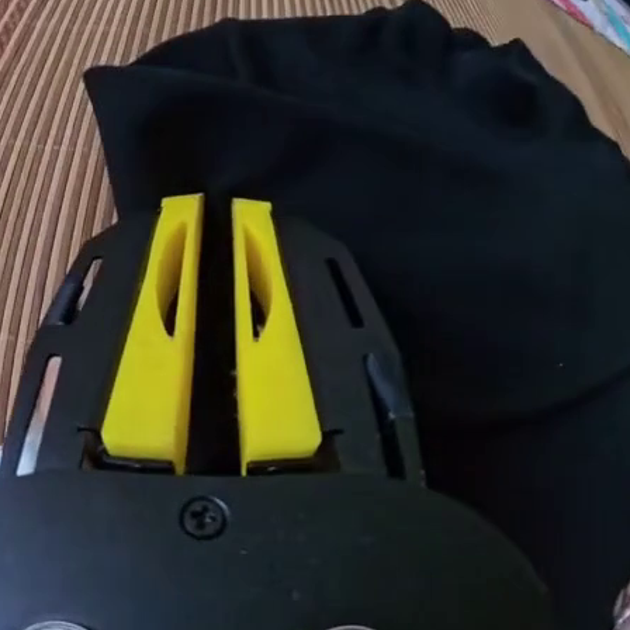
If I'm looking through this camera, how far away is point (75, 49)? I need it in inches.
5.6 inches
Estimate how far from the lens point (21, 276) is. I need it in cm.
12.3 centimeters
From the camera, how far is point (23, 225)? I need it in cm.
12.5 centimeters
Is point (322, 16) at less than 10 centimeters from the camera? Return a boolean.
False
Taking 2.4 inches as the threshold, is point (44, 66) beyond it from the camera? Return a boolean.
True
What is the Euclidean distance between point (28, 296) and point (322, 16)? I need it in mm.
232 millimeters
